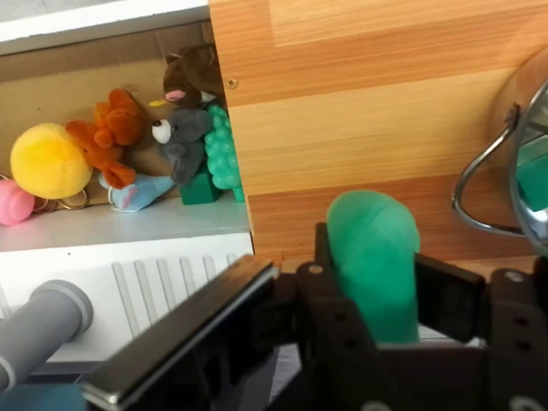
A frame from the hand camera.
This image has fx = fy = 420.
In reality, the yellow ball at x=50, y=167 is 2.4 in wide.
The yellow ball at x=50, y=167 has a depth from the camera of 13.8 in.
